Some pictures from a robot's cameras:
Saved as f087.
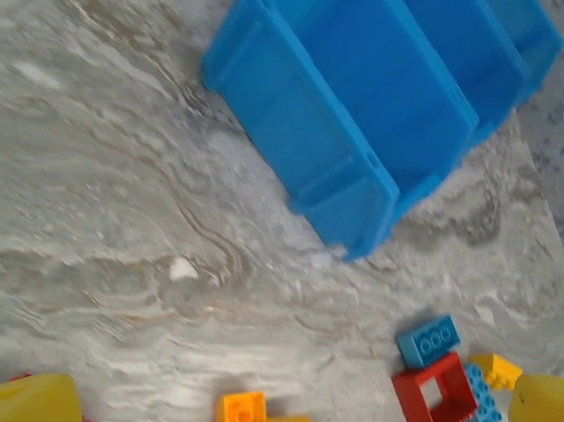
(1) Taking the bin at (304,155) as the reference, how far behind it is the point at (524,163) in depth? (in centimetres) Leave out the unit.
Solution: 29.3
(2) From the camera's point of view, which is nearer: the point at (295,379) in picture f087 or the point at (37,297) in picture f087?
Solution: point at (37,297) in picture f087
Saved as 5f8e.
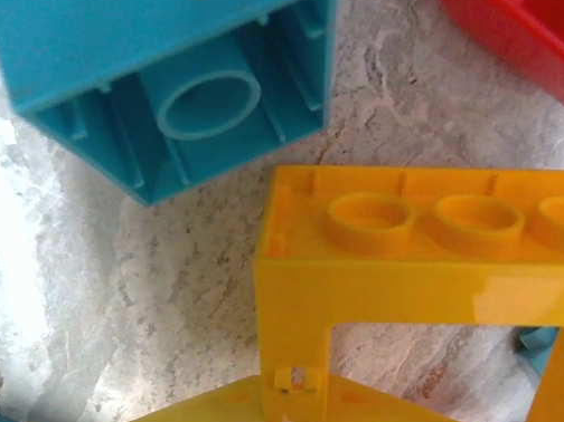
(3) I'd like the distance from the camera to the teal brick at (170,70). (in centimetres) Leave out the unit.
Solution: 5.0
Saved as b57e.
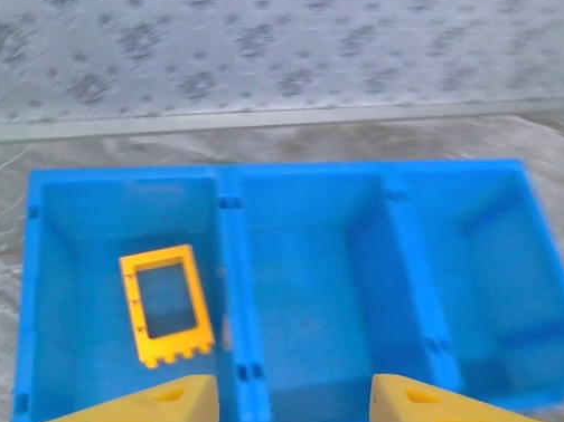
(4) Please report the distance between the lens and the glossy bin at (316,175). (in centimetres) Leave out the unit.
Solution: 39.3
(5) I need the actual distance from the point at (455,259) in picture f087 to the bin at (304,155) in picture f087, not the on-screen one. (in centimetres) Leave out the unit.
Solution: 25.2
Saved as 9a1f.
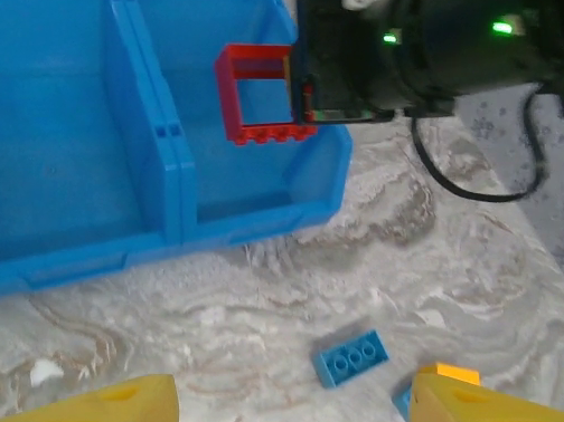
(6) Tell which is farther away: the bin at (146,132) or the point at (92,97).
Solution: point at (92,97)
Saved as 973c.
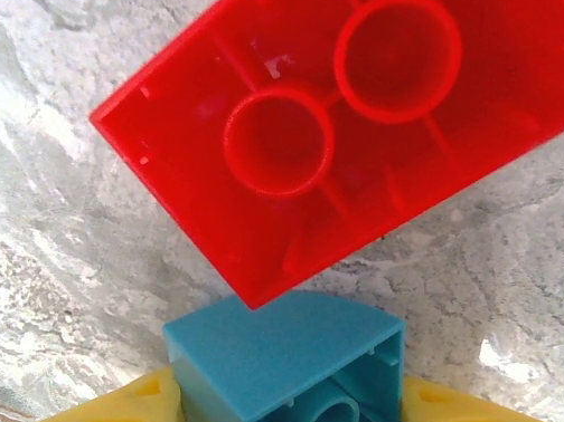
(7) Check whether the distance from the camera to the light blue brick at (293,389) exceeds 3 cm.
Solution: Yes.
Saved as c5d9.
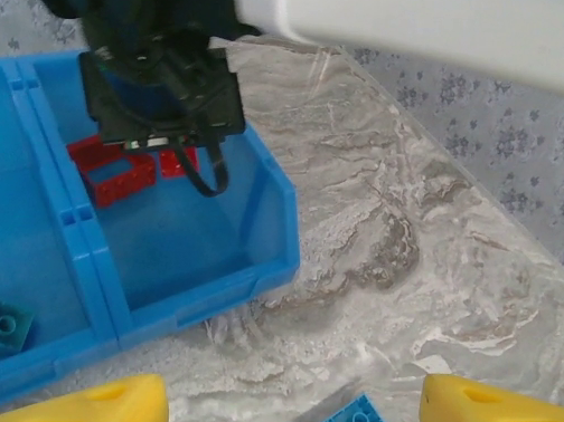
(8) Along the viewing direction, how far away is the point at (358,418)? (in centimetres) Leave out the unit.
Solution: 33.5
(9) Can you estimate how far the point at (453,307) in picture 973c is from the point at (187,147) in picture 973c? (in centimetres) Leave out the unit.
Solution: 5.7
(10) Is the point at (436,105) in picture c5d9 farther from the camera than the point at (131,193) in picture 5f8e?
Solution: Yes.
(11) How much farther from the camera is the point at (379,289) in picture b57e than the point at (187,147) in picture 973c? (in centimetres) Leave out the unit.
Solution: 36.0
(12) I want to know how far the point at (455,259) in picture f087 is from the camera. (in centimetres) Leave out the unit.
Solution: 50.5
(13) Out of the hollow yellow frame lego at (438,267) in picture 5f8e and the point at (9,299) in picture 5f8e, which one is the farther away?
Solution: point at (9,299) in picture 5f8e
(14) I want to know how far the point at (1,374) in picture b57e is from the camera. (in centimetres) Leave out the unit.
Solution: 37.1
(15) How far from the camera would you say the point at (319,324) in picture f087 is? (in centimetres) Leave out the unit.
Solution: 38.2
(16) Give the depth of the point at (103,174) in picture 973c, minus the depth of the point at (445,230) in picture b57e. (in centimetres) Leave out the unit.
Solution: -44.2
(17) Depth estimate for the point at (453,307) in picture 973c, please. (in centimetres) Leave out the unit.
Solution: 8.1
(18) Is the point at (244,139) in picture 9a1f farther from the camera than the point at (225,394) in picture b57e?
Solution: No.
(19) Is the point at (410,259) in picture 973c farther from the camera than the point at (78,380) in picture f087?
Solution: No.
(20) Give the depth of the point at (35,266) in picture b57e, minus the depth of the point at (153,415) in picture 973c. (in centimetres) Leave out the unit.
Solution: 24.0
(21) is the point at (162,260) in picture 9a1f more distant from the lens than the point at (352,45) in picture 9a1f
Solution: Yes.
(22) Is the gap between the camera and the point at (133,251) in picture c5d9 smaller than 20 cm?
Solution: No.
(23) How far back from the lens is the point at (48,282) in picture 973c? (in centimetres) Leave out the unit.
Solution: 9.1
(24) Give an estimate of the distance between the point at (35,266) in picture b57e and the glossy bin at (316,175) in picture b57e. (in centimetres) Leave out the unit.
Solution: 23.3
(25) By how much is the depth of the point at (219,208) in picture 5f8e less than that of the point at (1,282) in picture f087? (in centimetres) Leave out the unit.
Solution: 19.1
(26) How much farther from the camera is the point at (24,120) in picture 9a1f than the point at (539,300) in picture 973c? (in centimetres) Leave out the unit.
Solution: 32.3
